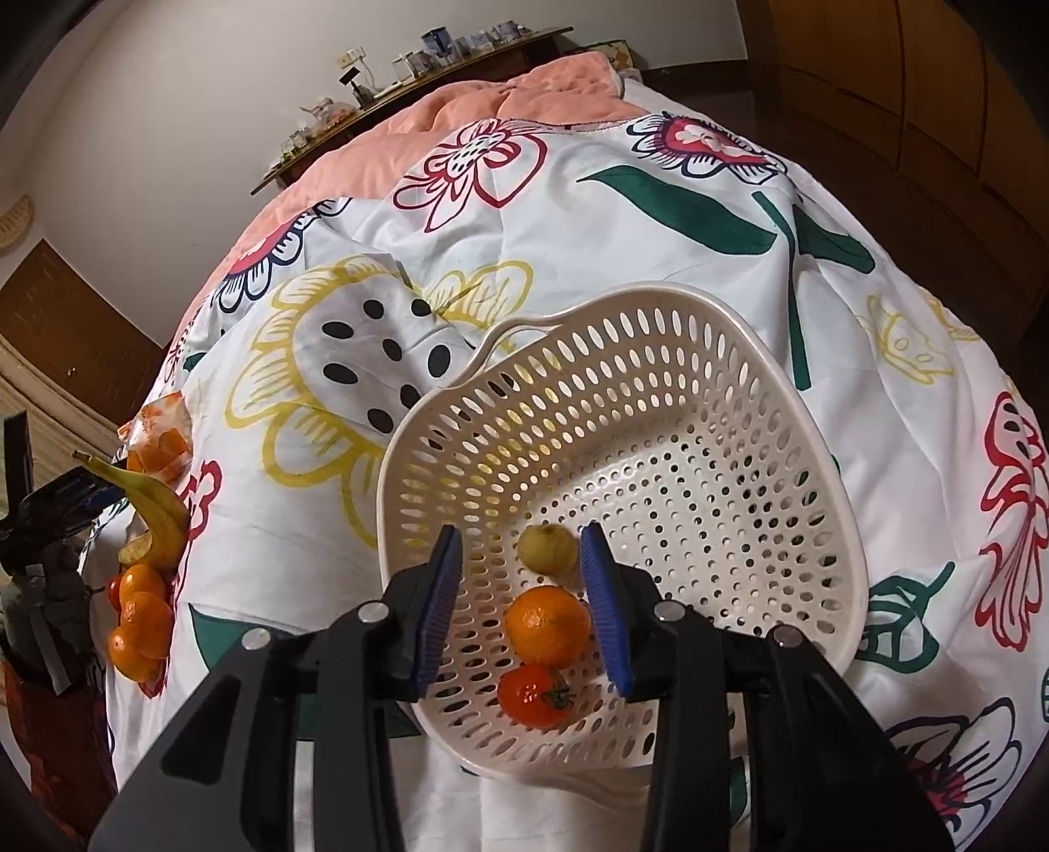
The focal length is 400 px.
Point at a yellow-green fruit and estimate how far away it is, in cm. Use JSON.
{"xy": [549, 547], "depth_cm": 17.3}
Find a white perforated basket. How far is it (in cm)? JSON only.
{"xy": [774, 419], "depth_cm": 11.5}
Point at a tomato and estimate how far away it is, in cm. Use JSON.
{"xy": [536, 695], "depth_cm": 12.9}
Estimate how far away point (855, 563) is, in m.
0.077
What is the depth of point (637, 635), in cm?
7.3
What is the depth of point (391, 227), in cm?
34.8
